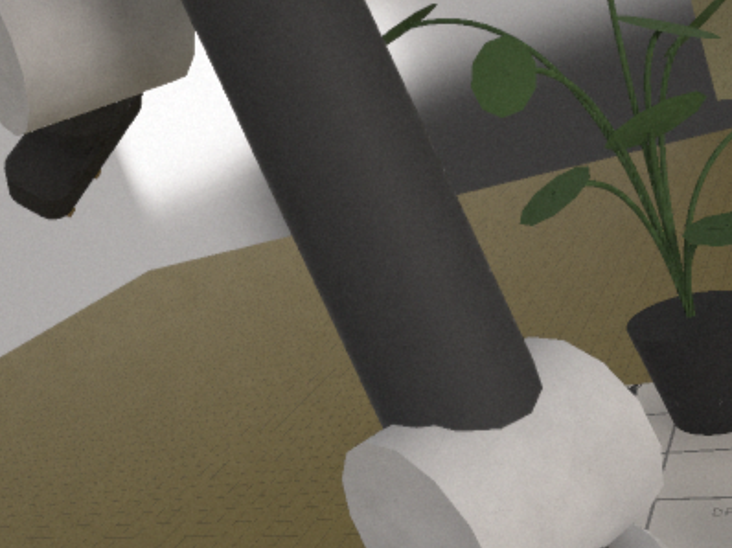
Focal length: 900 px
<question>The point at column 385, row 512 — depth?
[A] 44 centimetres
[B] 82 centimetres
[C] 153 centimetres
[D] 287 centimetres</question>
<answer>[A] 44 centimetres</answer>
<question>Give the depth of the point at column 343, row 431 relative to the camera.
[A] 689 centimetres
[B] 412 centimetres
[C] 247 centimetres
[D] 1151 centimetres</question>
<answer>[C] 247 centimetres</answer>
<question>Distance of the point at column 554, row 330 from the lens?
[A] 722 centimetres
[B] 163 centimetres
[C] 440 centimetres
[D] 268 centimetres</question>
<answer>[D] 268 centimetres</answer>
<question>Work out how far the point at column 328, row 534 is from the camera's viewpoint.
[A] 196 centimetres
[B] 140 centimetres</question>
<answer>[A] 196 centimetres</answer>
<question>What's the depth to the point at column 668, row 216?
[A] 93 centimetres
[B] 61 centimetres</question>
<answer>[B] 61 centimetres</answer>
<question>How far does the camera sit from the point at column 661, row 276?
[A] 282 centimetres
[B] 178 centimetres</question>
<answer>[A] 282 centimetres</answer>
<question>distance from camera to the point at column 558, row 330?
[A] 1623 centimetres
[B] 267 centimetres
[C] 488 centimetres
[D] 890 centimetres</question>
<answer>[B] 267 centimetres</answer>
